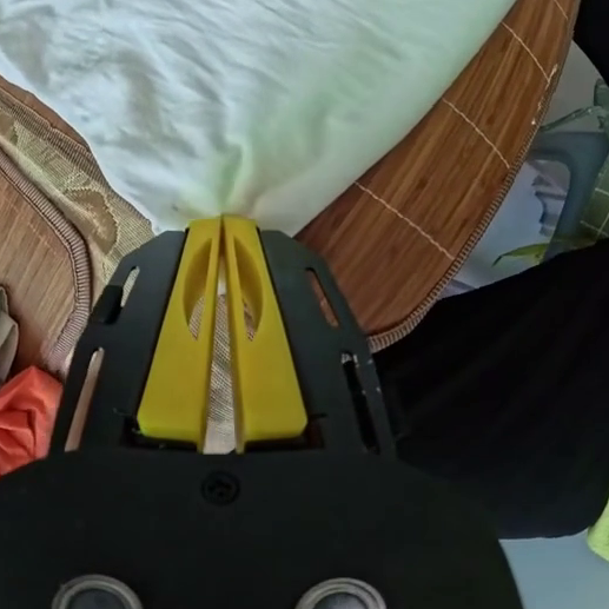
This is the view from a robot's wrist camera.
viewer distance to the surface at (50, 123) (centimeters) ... 16.0
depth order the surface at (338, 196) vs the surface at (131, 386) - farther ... surface at (338, 196)
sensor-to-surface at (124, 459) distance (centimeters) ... 5.1
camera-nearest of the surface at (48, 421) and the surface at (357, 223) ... surface at (357, 223)
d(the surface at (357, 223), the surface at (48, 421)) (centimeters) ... 27.3
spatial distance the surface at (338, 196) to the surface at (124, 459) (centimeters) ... 14.2
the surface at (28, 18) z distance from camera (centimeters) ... 12.1
